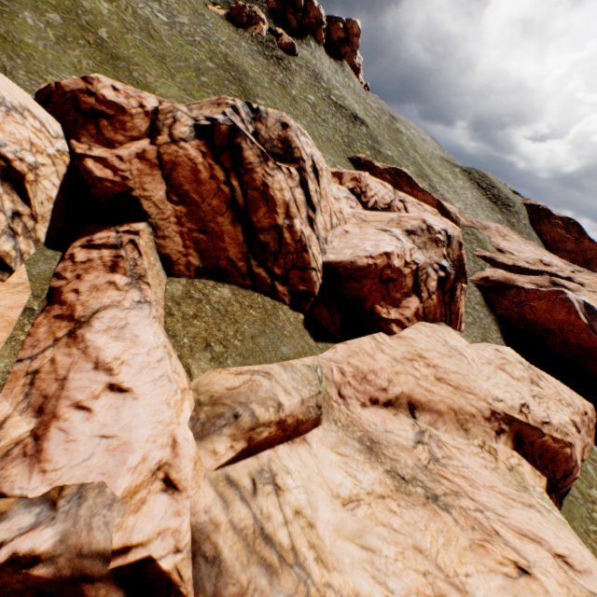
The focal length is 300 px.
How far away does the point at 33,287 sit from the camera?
1175 cm

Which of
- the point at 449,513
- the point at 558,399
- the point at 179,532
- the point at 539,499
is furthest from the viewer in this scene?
the point at 558,399

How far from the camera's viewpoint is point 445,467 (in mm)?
13156

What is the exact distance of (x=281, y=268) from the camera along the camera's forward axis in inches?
687

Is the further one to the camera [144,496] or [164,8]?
[164,8]

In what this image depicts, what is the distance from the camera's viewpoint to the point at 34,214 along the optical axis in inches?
486

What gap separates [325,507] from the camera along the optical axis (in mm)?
10133

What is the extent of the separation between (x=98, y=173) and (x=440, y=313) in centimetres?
2274

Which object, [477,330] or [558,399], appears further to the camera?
[477,330]

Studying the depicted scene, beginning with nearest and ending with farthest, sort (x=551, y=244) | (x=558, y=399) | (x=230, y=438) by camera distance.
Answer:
(x=230, y=438) → (x=558, y=399) → (x=551, y=244)

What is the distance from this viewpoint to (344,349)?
1716 centimetres

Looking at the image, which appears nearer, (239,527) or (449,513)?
(239,527)

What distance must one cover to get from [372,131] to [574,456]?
48.2m

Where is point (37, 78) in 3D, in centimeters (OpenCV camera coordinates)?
(-1614, -1360, 1848)

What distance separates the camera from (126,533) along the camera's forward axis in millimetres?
7047

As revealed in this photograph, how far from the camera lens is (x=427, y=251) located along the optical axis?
73.1 ft

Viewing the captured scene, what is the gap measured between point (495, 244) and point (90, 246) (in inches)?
1942

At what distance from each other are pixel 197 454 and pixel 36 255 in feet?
35.5

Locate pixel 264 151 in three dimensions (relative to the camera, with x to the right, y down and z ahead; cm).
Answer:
(-196, -844, 1716)

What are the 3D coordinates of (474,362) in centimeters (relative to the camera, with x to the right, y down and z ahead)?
(1157, 420, 1964)

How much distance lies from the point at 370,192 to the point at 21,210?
87.1 feet

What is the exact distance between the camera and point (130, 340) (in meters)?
11.3

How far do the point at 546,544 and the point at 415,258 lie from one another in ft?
51.4
